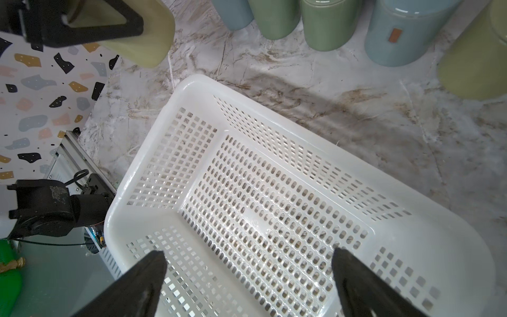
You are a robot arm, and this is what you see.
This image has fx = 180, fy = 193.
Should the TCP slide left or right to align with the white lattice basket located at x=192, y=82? left
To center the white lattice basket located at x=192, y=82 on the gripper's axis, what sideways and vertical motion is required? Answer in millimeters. 81 mm left; 64 mm up
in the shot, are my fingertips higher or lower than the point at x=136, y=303 higher
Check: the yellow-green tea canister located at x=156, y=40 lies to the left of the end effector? yes
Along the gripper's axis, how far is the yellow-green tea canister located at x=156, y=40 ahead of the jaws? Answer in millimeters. ~177 mm
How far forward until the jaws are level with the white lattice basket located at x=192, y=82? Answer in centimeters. ~20.1 cm
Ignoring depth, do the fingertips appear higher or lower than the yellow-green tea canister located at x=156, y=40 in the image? lower
